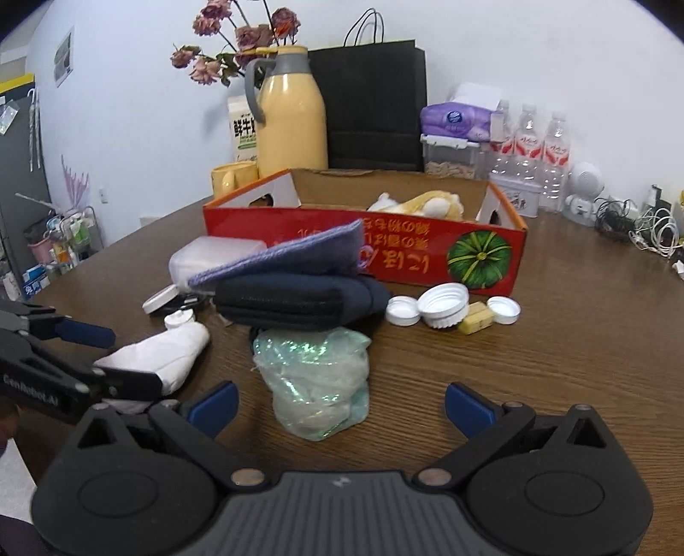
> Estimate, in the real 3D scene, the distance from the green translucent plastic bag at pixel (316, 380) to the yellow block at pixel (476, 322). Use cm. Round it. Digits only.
14
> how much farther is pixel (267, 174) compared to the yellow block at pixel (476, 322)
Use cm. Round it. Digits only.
32
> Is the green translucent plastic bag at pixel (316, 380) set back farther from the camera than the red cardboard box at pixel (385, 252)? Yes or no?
no
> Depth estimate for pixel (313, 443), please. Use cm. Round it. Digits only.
16
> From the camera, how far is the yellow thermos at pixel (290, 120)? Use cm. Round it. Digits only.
49
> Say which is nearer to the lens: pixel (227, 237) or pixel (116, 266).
pixel (227, 237)
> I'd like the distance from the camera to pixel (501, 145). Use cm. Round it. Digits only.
52
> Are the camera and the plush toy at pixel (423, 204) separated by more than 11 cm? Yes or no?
yes
